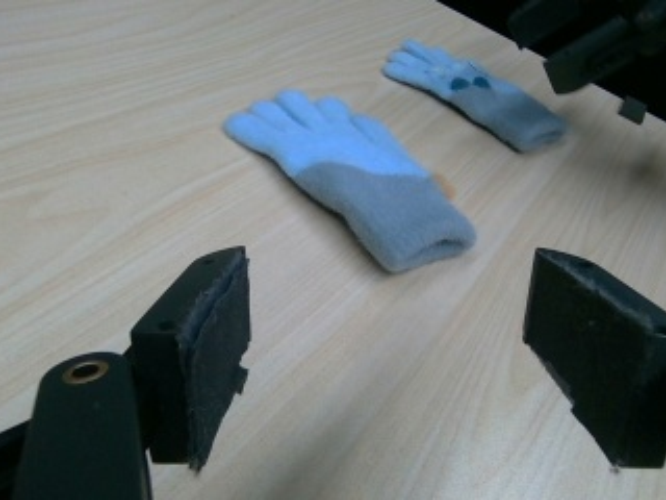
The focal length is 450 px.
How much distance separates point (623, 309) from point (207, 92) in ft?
0.778

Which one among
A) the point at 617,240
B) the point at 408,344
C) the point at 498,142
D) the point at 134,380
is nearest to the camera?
the point at 134,380

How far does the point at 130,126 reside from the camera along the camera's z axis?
8.66 inches

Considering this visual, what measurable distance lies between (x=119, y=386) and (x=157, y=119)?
0.194 m

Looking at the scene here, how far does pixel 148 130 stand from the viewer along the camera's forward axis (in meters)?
0.222

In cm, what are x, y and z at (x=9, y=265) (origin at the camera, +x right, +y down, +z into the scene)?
(-11.1, 0.5, 15.8)

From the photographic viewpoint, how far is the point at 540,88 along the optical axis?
0.369 m

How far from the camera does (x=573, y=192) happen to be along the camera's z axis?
0.893 ft

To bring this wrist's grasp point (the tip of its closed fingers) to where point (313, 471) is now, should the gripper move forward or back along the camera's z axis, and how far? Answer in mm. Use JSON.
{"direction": "forward", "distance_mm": 21}

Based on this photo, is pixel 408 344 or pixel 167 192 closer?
pixel 408 344

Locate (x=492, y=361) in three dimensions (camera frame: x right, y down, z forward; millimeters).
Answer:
(63, 44, 175)

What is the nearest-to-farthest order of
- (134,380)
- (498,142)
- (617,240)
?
(134,380) < (617,240) < (498,142)

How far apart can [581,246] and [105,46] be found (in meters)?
0.288

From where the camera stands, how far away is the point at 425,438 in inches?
5.83

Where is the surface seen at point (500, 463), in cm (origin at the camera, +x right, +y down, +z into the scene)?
(5.6, 7.1, 14.8)

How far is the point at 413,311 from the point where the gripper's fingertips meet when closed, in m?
0.074

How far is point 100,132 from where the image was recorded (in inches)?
8.39

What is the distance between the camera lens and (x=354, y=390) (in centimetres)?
15.5

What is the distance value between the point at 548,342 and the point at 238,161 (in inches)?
6.68

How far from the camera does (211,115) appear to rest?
24.1 cm

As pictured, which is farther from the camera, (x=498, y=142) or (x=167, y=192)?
(x=498, y=142)

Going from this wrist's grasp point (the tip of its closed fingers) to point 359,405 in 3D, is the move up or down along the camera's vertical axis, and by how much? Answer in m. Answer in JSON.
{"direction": "down", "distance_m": 0.045}

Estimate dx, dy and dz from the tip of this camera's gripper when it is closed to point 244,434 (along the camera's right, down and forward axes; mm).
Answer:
(-41, 48, 25)

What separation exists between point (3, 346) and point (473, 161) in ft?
0.791

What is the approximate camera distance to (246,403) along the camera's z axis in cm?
14.4

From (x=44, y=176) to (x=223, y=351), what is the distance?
0.151 m
